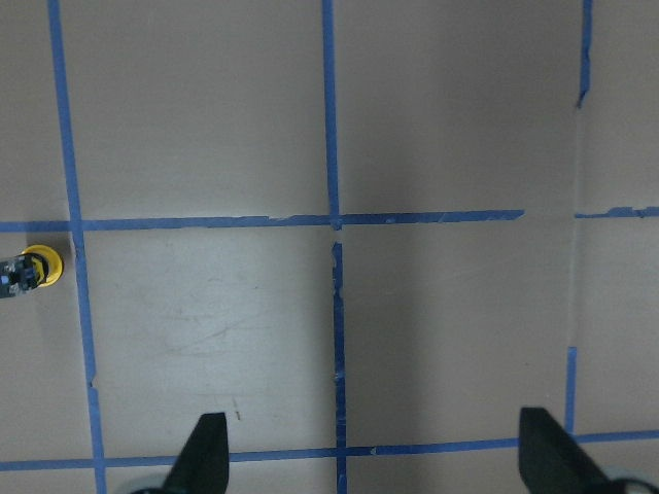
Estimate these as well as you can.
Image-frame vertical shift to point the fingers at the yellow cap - Up.
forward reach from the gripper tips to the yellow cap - 277 mm.
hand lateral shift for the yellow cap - Left: 267 mm.
